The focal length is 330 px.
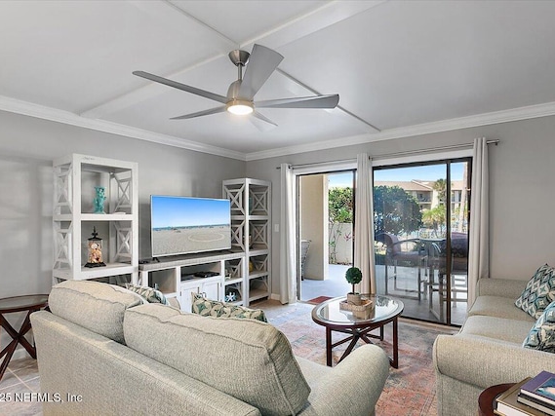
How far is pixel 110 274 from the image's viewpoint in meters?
3.29

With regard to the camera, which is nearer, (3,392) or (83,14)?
(83,14)

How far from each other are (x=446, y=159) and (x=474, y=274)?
134 cm

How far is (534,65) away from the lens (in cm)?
231

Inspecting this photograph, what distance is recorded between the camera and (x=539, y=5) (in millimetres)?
1636

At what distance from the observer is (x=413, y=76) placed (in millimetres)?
2493

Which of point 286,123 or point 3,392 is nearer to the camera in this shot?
point 3,392

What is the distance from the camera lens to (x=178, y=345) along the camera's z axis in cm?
122

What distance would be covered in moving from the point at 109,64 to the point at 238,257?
9.82 feet

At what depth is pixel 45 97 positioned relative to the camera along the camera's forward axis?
2988 millimetres

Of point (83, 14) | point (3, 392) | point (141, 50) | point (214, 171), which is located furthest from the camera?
point (214, 171)

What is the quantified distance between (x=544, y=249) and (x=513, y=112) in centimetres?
140

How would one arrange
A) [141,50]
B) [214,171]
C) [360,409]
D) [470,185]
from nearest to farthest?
[360,409], [141,50], [470,185], [214,171]

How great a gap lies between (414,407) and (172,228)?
3075 mm

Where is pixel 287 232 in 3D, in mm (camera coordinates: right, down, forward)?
(150, 366, 4970)

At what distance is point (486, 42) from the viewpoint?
1.99 m

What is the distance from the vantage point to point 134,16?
69.9 inches

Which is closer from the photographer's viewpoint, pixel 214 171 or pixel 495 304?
pixel 495 304

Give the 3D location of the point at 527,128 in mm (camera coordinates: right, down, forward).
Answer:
(2516, -805, 3271)

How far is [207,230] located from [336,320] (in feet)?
7.77

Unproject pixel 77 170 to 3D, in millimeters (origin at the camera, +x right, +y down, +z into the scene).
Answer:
(-1815, -346, 3071)

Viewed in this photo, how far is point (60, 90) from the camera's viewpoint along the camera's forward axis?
2803 millimetres

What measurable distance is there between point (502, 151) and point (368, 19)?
8.22ft
